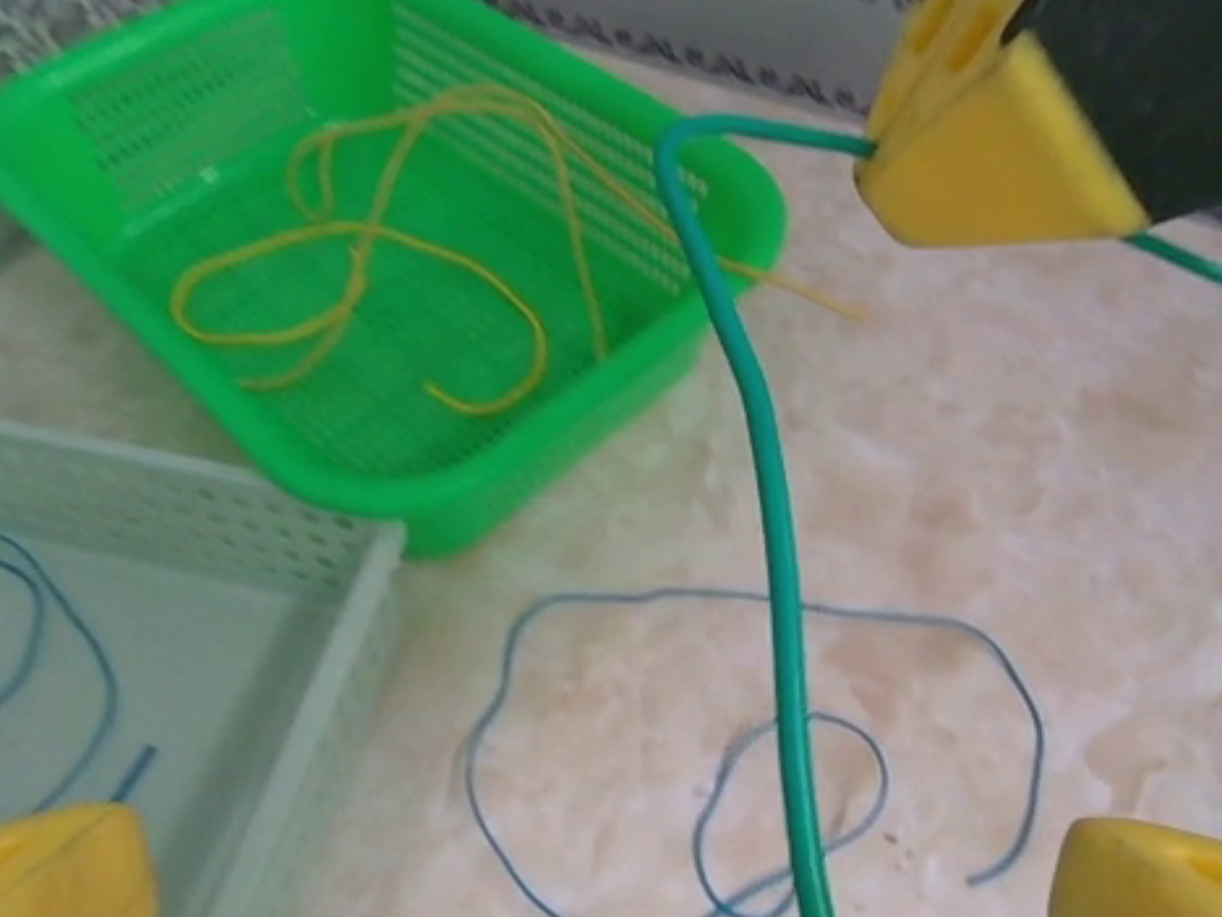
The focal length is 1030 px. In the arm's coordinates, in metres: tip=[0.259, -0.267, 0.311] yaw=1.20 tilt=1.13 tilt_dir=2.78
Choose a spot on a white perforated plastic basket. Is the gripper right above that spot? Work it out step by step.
White perforated plastic basket: pixel (236, 599)
Going straight down, the gripper lands: below the image
Offset right in the image ≈ -0.164 m
Offset up in the image ≈ 0.211 m
Image right, in the arm's axes = (cos(yaw), sin(yaw)) = (cos(1.20), sin(1.20)) = (0.362, 0.932)
Image up, in the arm's axes = (-sin(yaw), cos(yaw)) = (-0.932, 0.362)
Move = offset right · image right + offset up · image up = -0.164 · (0.362, 0.932) + 0.211 · (-0.932, 0.362) = (-0.256, -0.076) m
Goal = tip + move = (0.259, -0.267) + (-0.256, -0.076) = (0.003, -0.343) m
Distance to move = √((-0.256)² + (-0.076)²) = 0.267 m
Lined up (within 0.02 m)? 0.267 ≥ 0.02, so no
